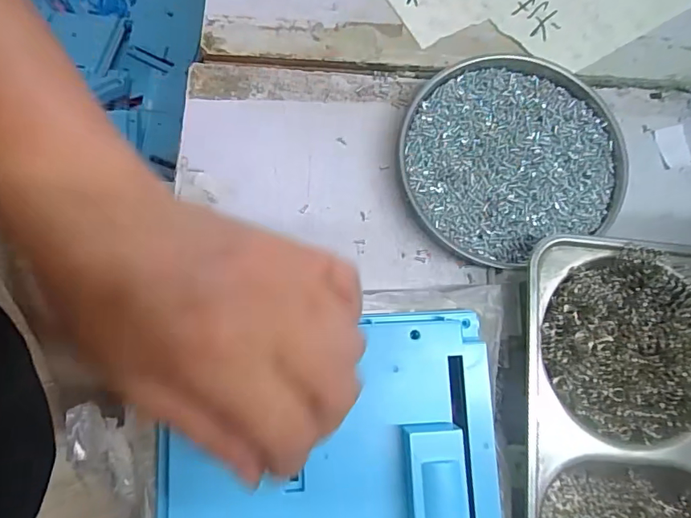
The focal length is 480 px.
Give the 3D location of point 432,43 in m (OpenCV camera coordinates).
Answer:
(0.059, -0.144, 0.320)

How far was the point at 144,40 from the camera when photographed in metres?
0.904

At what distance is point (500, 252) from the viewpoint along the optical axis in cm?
29.0

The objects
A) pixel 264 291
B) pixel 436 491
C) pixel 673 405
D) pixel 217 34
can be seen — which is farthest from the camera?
pixel 217 34

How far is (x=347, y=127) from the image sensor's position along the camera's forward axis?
317 millimetres

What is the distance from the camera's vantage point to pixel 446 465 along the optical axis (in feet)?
0.677

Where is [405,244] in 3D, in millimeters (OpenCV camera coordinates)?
(38, -9, 303)

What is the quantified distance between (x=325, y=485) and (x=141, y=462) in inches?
3.67

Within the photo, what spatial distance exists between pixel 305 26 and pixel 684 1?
268 millimetres

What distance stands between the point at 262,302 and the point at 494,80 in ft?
0.785

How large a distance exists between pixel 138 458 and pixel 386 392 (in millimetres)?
127

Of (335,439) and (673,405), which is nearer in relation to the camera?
(335,439)

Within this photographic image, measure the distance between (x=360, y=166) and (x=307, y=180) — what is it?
0.119 feet

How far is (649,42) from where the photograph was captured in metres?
0.328

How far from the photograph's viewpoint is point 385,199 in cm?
30.8

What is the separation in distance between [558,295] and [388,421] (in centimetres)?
11.5

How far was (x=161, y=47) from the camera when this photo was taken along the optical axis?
0.886m

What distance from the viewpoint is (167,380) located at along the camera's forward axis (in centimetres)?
15.7

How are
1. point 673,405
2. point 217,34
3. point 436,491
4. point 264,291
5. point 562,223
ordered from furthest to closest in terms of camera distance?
point 217,34 > point 562,223 > point 673,405 > point 436,491 > point 264,291

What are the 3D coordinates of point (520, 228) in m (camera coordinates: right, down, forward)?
(0.108, -0.019, 0.293)

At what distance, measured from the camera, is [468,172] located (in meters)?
0.303

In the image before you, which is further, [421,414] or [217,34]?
[217,34]

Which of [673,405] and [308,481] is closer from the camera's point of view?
[308,481]
